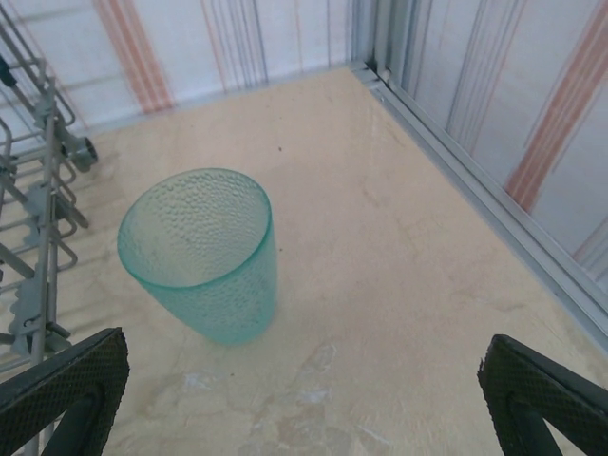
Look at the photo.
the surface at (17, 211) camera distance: 34 cm
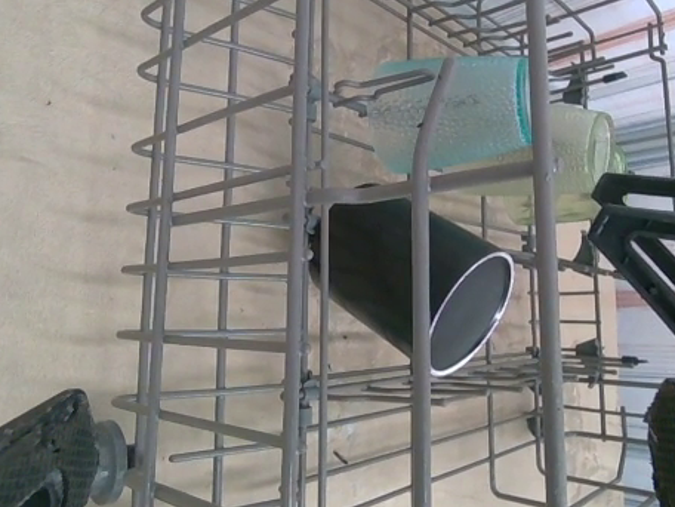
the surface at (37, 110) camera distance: 28 cm
